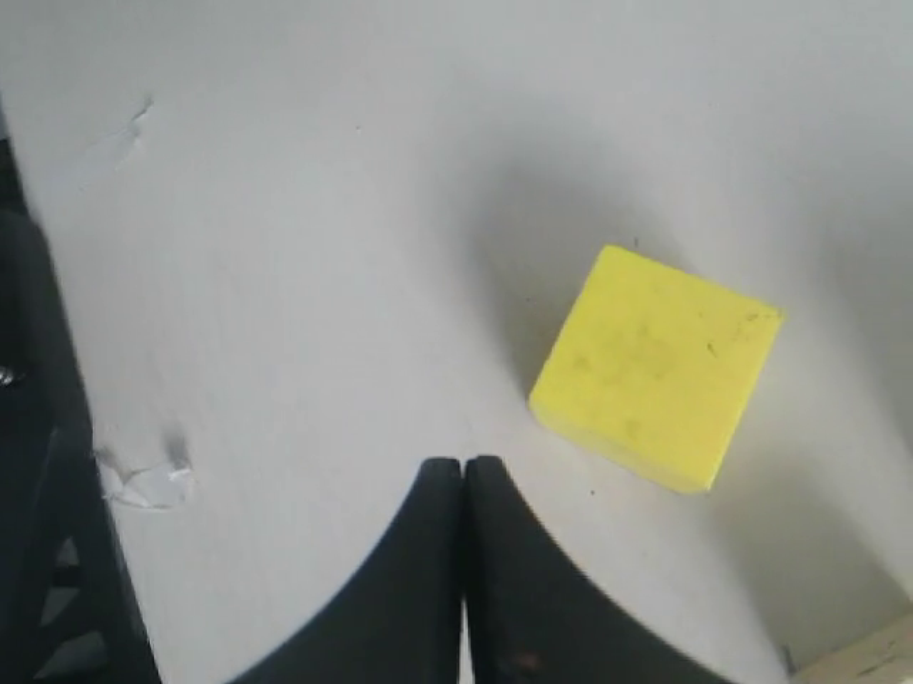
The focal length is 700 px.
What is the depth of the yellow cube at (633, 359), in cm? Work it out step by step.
Real size ≈ 5.9 cm
Edges: (560, 329), (745, 407)
Size in pixels = √((745 - 560)² + (407 - 329)²) = 201 px
Depth = focal length × real size / size in pixels = 700 × 5.9 / 201 = 20.5 cm
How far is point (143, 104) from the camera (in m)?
0.364
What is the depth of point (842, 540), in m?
0.248
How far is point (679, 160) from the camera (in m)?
0.298
